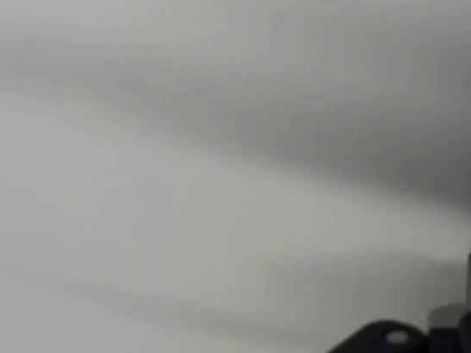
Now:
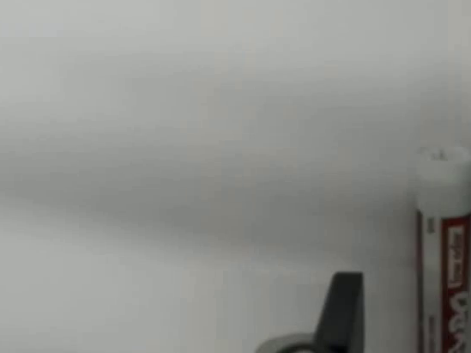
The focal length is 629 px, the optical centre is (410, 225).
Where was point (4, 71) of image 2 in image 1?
out of view
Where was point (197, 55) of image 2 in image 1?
out of view
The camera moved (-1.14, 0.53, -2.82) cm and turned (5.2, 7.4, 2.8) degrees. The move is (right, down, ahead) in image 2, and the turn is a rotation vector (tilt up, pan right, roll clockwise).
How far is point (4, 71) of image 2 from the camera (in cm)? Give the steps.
Same point in image 1: out of view, so can't triangulate
Depth ≈ 16.8 cm
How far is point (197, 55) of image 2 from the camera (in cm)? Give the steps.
Same point in image 1: out of view, so can't triangulate
Depth ≈ 17.1 cm
